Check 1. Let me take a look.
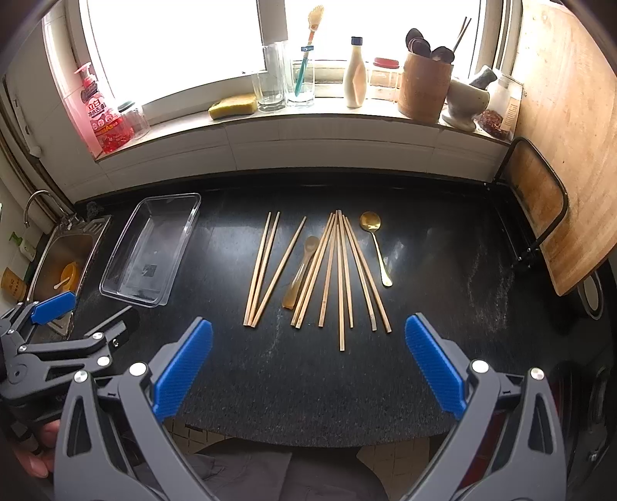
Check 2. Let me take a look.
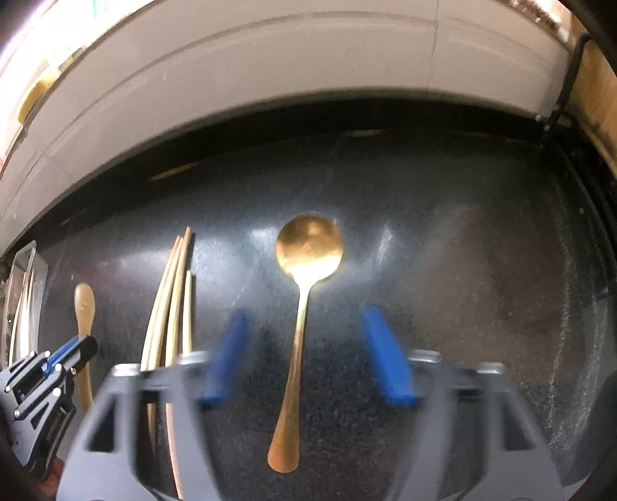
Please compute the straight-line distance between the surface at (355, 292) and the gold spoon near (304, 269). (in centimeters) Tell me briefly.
3 cm or so.
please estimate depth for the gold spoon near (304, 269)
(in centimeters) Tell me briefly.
Its depth is about 15 cm.
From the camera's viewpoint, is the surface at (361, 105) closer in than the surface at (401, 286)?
No.
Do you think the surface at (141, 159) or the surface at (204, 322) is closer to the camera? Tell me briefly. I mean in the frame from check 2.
The closer one is the surface at (204, 322).
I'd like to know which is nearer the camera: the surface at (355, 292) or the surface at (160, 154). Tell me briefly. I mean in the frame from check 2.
It looks like the surface at (355, 292) is nearer.
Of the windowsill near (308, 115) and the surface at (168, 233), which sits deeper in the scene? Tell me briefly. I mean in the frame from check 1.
Farther: the surface at (168, 233)
